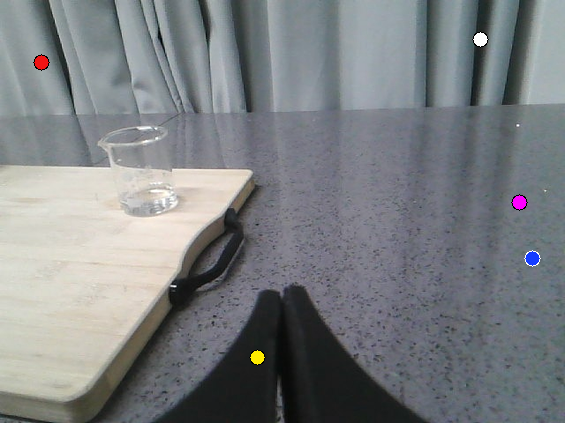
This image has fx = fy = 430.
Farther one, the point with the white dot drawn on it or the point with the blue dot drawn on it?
The point with the white dot drawn on it
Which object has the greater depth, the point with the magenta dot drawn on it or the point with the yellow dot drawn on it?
The point with the magenta dot drawn on it
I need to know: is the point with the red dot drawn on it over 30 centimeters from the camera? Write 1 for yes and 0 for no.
1
